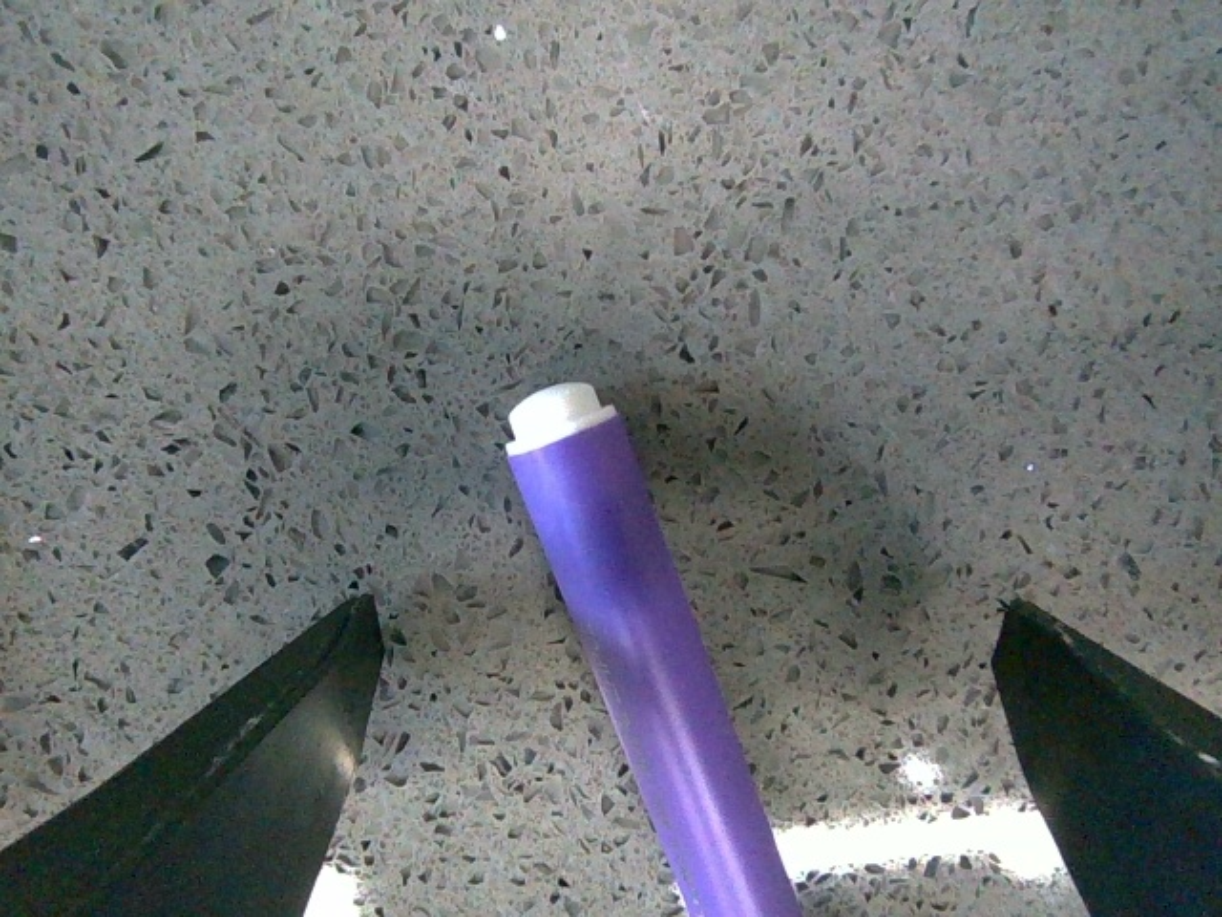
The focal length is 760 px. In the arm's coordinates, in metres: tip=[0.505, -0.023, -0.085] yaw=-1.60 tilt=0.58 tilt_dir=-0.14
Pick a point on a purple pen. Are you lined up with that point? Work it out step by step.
Purple pen: pixel (575, 467)
Going straight down, the gripper lands at: (676, 629)
Error right in the image ≈ -0.015 m
Error up in the image ≈ 0.021 m
Image right, in the arm's axes = (cos(yaw), sin(yaw)) = (cos(-1.60), sin(-1.60)) = (-0.029, -1.000)
Image up, in the arm's axes = (-sin(yaw), cos(yaw)) = (1.000, -0.029)
Move = error right × image right + error up × image up = -0.015 × (-0.029, -1.000) + 0.021 × (1.000, -0.029) = (0.021, 0.014) m
Goal = tip + move = (0.505, -0.023) + (0.021, 0.014) = (0.526, -0.009) m
Length of the move = √(0.021² + 0.014²) = 0.025 m
Lined up (within 0.02 m)? 0.025 ≥ 0.02, so no
